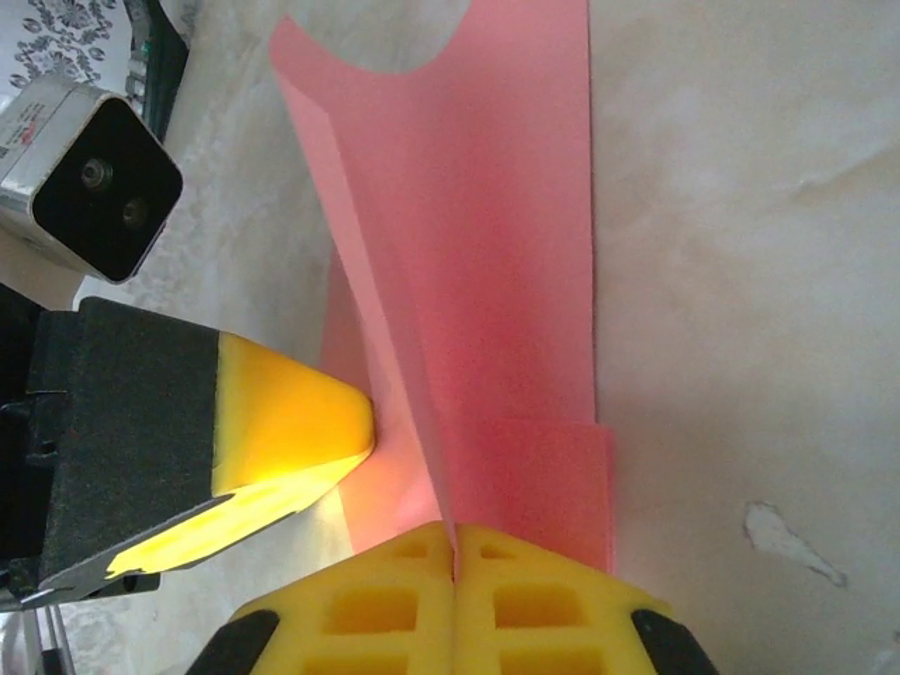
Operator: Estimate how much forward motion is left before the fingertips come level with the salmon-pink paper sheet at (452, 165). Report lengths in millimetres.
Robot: The forward offset of the salmon-pink paper sheet at (452, 165) from the gripper's fingertips along the gripper's pointing direction is 65 millimetres.
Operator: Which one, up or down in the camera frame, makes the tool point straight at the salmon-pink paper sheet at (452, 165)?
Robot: Seen from the hand camera, aiming at the salmon-pink paper sheet at (452, 165) calls for a shift up.
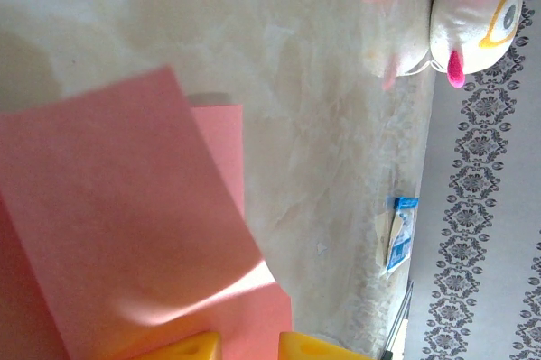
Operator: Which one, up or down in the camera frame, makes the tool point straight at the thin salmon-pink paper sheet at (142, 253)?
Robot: Seen from the hand camera, aiming at the thin salmon-pink paper sheet at (142, 253) calls for a shift up.
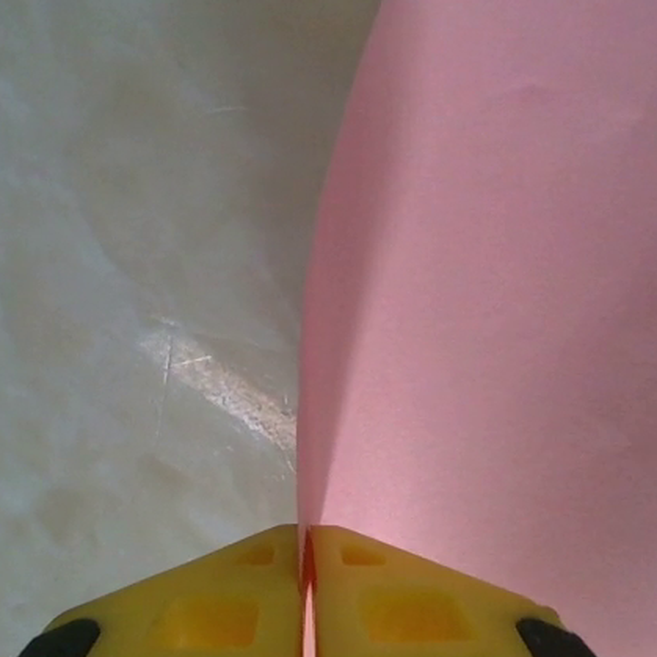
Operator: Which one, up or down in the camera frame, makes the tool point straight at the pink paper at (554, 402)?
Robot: Seen from the hand camera, aiming at the pink paper at (554, 402) calls for a shift up.
